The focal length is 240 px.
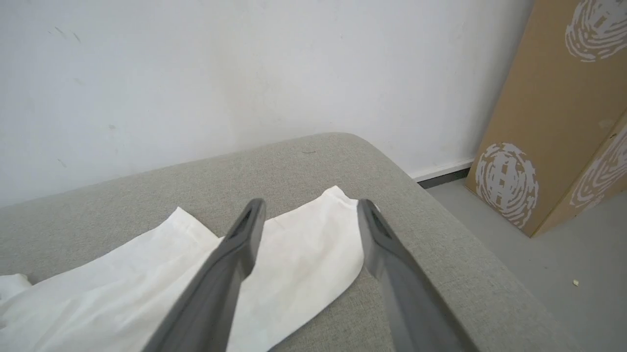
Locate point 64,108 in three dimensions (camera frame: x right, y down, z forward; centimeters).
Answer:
(-43.1, -11.9, 40.8)

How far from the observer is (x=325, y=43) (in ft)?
1.525

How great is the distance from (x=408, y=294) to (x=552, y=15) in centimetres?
72.6

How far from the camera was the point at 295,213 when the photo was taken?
269mm

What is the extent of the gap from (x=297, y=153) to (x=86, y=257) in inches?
11.06

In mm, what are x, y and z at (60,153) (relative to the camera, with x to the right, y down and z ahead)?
(-481, -42, 448)

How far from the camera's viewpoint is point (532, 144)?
570 mm

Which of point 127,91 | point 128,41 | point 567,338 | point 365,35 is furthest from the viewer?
point 365,35

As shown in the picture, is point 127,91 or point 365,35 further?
point 365,35

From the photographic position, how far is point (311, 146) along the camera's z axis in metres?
0.408

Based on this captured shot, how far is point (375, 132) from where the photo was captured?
62.1 cm

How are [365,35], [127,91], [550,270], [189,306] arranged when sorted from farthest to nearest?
[550,270], [365,35], [127,91], [189,306]

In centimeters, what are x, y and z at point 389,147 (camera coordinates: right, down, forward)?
(21.9, -7.7, 66.5)

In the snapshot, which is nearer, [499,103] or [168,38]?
[168,38]

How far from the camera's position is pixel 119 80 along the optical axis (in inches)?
16.05

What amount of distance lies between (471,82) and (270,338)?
730mm

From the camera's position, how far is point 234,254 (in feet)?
0.261

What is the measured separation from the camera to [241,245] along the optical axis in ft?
0.272

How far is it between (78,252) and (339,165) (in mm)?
322

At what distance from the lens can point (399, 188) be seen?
31.8cm

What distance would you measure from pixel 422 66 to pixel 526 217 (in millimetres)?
490

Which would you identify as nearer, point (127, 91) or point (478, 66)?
point (127, 91)

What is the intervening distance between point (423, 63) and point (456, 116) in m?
0.215
